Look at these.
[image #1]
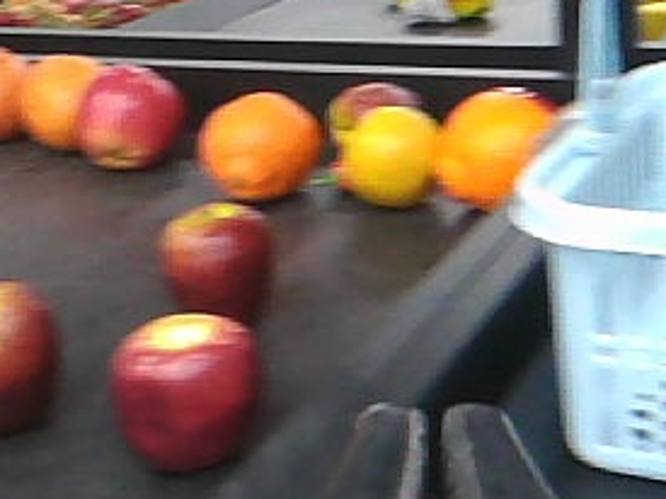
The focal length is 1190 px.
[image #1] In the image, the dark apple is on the left.
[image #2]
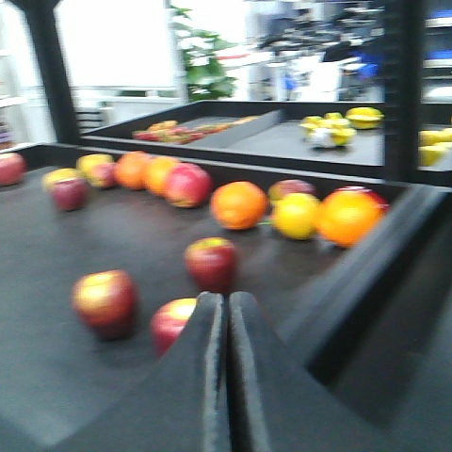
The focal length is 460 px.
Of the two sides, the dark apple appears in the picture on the left.
